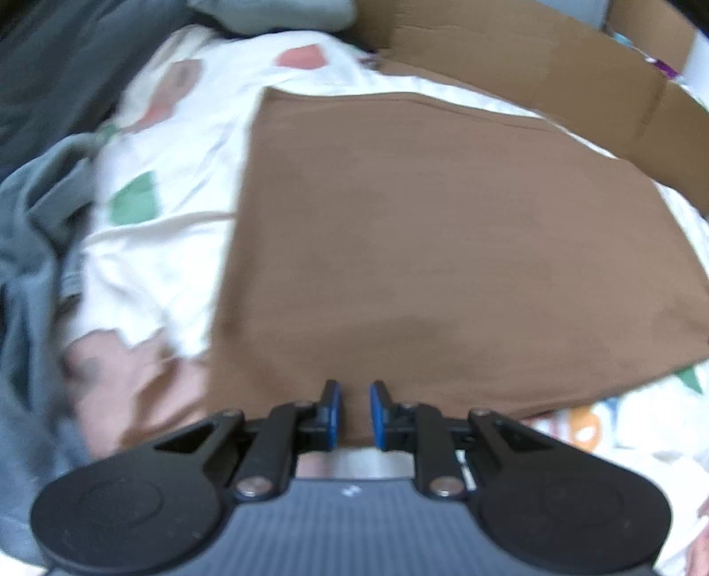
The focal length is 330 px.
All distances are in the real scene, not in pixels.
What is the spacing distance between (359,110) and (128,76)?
13.91 inches

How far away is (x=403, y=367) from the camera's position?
160mm

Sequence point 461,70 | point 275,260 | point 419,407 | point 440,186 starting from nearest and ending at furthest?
1. point 419,407
2. point 275,260
3. point 440,186
4. point 461,70

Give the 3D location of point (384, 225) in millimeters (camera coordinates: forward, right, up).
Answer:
(195, 21, 49)

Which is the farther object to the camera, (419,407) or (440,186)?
(440,186)

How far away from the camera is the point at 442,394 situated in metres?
0.154

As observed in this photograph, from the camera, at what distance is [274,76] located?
0.964 feet

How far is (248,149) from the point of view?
0.741 feet

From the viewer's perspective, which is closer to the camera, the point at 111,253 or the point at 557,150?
the point at 111,253

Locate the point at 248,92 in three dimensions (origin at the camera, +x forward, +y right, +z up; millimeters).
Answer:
(281, -110, 228)

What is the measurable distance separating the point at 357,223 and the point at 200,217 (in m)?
0.112

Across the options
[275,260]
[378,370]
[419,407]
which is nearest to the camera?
[419,407]

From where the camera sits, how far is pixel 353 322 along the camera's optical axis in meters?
0.172

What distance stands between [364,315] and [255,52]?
0.358 meters

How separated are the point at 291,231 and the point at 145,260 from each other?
0.359ft

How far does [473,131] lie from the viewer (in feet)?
0.865

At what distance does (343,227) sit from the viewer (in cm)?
19.4

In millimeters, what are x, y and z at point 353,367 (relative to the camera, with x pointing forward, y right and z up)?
(160, 1, -31)

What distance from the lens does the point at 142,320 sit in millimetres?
172

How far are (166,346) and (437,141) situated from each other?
0.255m

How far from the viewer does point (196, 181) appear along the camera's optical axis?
0.758ft

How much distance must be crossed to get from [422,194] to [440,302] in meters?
0.082

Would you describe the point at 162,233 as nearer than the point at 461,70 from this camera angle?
Yes
